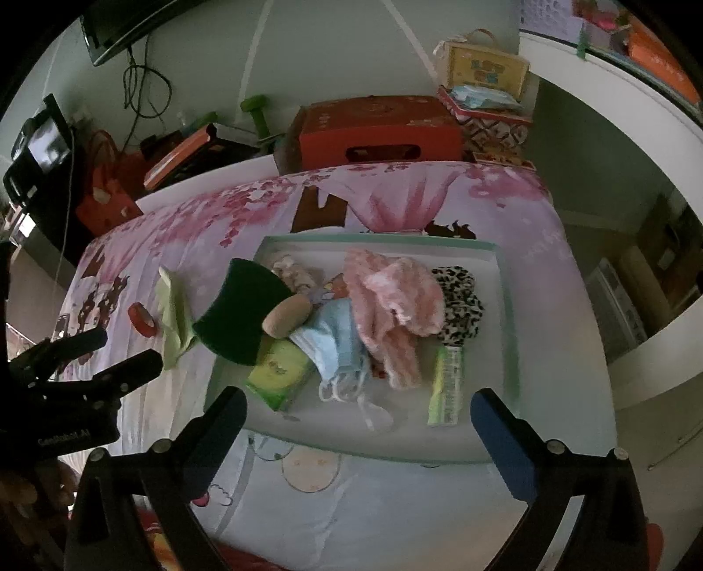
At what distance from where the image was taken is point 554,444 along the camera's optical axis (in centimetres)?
6.3

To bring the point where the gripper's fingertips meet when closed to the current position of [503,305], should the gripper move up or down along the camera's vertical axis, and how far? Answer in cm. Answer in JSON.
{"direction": "up", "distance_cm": 4.0}

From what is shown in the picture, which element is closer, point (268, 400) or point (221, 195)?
point (268, 400)

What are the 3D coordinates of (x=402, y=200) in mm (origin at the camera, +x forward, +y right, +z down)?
(367, 67, -158)

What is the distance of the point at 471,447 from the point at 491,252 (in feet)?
0.699

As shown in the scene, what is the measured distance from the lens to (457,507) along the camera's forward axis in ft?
0.595

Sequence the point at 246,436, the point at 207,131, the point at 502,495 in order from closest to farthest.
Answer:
1. the point at 502,495
2. the point at 246,436
3. the point at 207,131

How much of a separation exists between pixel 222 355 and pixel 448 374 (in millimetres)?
203

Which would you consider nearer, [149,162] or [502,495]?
[502,495]

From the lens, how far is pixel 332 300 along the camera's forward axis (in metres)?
0.248

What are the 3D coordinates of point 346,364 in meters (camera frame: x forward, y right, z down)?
(0.200, -0.007, 0.041)

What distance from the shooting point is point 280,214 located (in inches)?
15.31

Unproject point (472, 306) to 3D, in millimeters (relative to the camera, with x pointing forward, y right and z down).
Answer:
(240, 110, -3)

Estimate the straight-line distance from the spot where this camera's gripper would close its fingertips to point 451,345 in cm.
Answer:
11.9

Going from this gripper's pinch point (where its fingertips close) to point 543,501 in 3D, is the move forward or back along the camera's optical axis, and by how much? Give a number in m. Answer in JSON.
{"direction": "back", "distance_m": 0.085}

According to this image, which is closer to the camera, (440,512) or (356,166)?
(440,512)

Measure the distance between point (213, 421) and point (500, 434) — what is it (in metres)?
0.101

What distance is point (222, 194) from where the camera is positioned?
45.4cm

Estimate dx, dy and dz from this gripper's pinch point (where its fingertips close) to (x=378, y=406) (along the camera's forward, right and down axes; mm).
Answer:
(107, 19, 53)

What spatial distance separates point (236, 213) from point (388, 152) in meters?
0.315

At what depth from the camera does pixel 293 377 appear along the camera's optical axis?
0.781 ft

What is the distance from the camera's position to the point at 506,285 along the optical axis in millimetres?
252

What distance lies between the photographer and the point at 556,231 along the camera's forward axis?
312 mm

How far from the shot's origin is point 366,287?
0.235m

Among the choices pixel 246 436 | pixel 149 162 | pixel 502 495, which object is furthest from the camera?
pixel 149 162

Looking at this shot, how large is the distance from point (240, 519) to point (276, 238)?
1.089ft

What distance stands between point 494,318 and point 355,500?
0.227m
